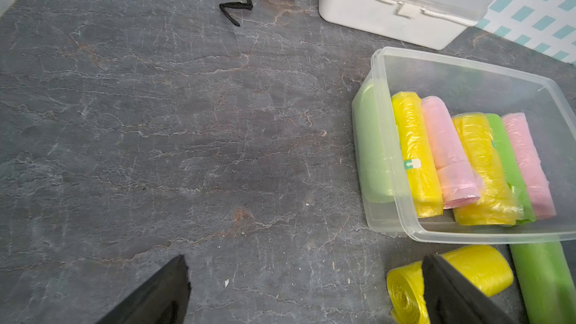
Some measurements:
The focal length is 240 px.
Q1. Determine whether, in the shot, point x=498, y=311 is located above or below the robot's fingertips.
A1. Below.

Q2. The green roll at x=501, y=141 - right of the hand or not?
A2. Yep.

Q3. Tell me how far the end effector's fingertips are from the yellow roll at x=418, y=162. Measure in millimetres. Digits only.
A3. 230

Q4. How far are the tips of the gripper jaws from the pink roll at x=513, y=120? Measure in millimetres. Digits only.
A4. 419

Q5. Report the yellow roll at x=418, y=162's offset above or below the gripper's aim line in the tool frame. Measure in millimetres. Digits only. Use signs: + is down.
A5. 62

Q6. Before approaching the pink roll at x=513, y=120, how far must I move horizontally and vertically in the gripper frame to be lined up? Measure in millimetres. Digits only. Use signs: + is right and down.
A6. (318, 53)

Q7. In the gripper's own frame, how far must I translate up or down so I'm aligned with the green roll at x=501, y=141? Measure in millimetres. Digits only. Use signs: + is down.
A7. 65

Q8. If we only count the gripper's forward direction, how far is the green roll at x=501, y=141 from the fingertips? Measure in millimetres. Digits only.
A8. 229

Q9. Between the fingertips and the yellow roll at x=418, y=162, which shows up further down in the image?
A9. The fingertips.

